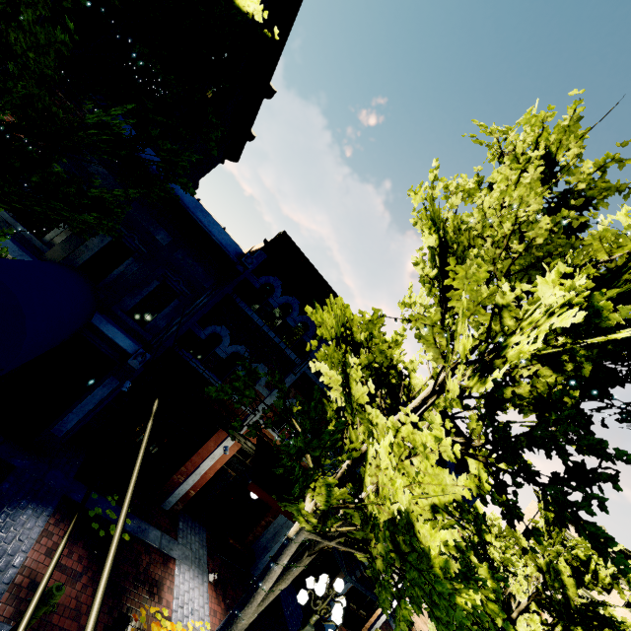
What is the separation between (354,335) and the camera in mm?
8016

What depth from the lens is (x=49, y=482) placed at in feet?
26.3

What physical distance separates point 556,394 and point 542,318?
118cm

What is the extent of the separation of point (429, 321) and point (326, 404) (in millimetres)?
2986

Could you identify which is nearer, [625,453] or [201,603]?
[625,453]

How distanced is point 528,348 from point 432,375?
14.2ft

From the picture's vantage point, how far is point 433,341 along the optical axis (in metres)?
6.70

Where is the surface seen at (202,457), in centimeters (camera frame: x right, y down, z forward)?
(-398, 502, 1112)

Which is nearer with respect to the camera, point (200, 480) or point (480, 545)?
point (200, 480)

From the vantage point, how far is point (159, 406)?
417 inches

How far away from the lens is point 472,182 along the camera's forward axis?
29.5 feet

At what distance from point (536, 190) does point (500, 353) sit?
170 inches

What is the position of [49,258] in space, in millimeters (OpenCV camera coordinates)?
(-6695, -1428, 7949)

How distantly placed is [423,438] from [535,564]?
11.5m

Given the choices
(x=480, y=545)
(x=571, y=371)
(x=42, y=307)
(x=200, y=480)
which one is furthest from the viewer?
(x=480, y=545)

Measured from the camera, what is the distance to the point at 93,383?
8.70 meters

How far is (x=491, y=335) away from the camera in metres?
6.27

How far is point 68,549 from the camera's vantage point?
7.11 metres

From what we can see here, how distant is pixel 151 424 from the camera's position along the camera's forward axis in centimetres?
211

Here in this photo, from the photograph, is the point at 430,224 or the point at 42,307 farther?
the point at 430,224

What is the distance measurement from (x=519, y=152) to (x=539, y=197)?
181 cm

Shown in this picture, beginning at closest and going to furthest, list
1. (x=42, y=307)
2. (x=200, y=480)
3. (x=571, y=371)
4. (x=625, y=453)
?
(x=625, y=453) < (x=42, y=307) < (x=571, y=371) < (x=200, y=480)

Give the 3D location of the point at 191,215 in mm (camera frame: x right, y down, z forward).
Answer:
(-3303, -2671, 8422)
